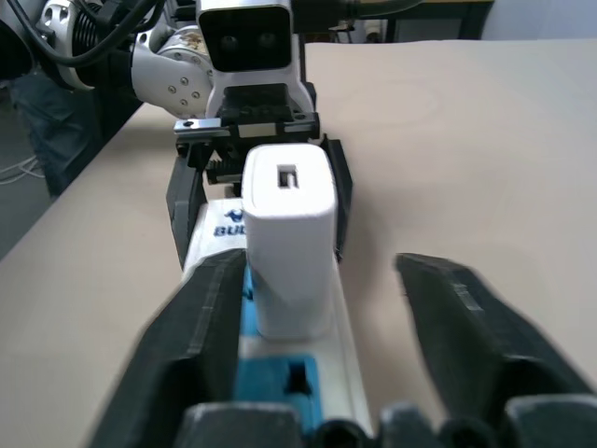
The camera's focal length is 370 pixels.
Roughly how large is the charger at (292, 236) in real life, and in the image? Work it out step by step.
True span ≈ 6.4 cm
Endpoints: (284, 143), (301, 338)
Span in the image = √((301 - 284)² + (338 - 143)²) = 196 px
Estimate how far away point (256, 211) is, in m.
0.10
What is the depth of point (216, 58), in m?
0.18
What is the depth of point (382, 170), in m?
0.26
